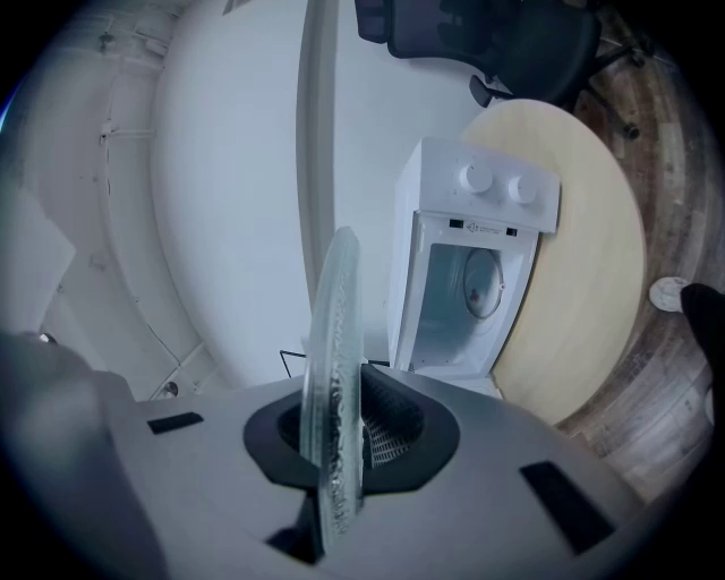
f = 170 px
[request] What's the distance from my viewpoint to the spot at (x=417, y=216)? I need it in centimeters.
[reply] about 22.6 cm
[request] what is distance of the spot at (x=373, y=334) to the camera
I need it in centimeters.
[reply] about 133.5 cm
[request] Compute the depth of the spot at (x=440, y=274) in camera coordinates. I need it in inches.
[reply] about 19.7 in
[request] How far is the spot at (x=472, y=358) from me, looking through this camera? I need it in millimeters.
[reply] about 360 mm
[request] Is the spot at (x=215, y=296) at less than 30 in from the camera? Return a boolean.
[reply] false
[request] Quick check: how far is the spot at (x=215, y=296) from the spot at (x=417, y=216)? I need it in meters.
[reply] about 1.624 m
